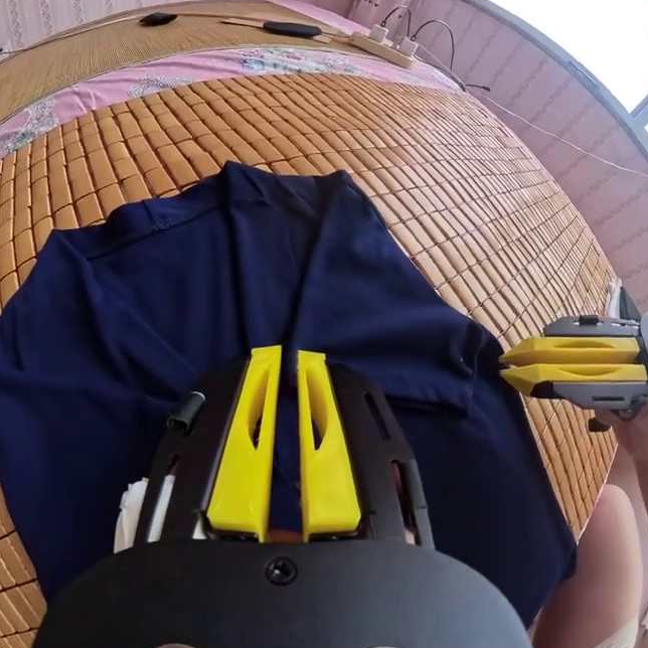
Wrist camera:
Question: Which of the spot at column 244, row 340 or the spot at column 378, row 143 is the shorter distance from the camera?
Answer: spot at column 244, row 340

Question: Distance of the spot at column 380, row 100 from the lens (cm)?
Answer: 41.2

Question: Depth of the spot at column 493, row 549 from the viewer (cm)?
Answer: 17.4

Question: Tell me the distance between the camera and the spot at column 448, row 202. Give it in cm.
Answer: 33.0

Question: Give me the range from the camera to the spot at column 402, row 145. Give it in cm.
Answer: 35.8

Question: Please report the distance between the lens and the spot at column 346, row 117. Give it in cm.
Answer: 34.9

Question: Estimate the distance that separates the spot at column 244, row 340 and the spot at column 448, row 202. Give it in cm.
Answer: 30.7

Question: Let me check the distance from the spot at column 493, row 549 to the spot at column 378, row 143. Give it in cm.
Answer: 46.8

